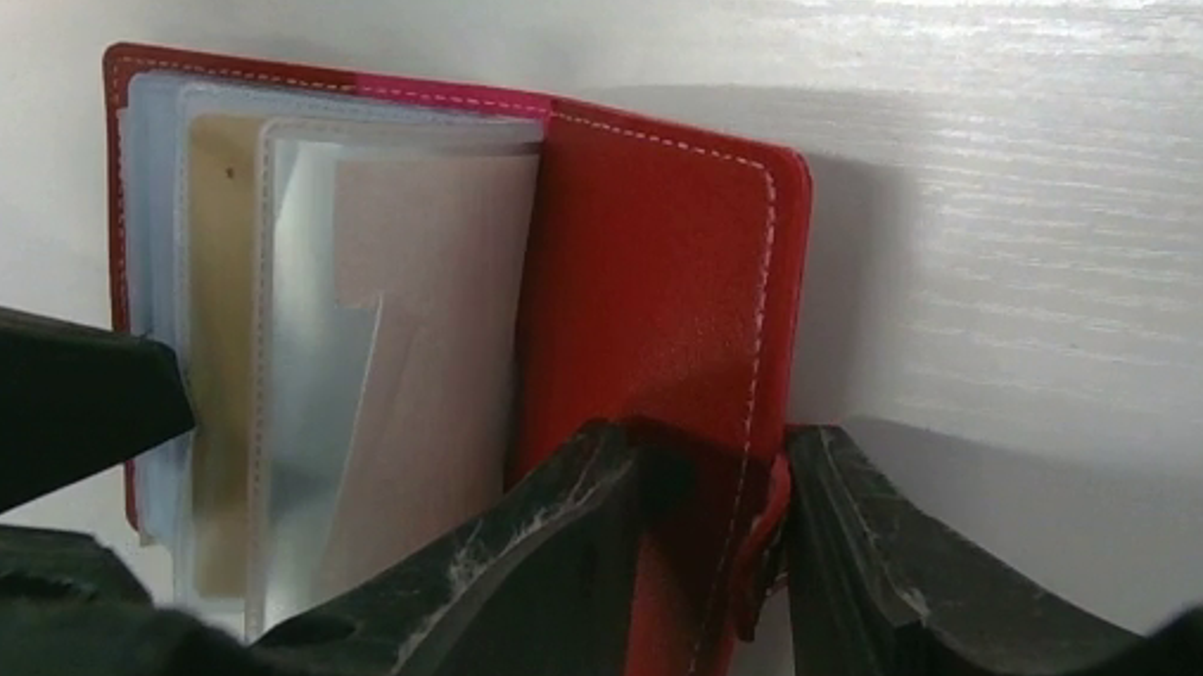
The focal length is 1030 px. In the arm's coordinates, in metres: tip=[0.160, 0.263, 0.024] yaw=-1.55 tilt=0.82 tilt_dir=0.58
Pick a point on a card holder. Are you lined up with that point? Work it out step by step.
Card holder: at (667, 238)
Where the gripper would land if lowered vertically: (708, 448)
Error right in the image ≈ -0.006 m
Error up in the image ≈ 0.030 m
Image right, in the arm's axes = (cos(yaw), sin(yaw)) = (cos(-1.55), sin(-1.55)) = (0.021, -1.000)
Image up, in the arm's axes = (-sin(yaw), cos(yaw)) = (1.000, 0.021)
Move = error right · image right + error up · image up = -0.006 · (0.021, -1.000) + 0.030 · (1.000, 0.021) = (0.030, 0.007) m
Target = tip + move = (0.160, 0.263) + (0.030, 0.007) = (0.190, 0.270) m
Distance to move = √(0.030² + 0.007²) = 0.031 m
Lined up (within 0.02 m)? 0.031 ≥ 0.02, so no
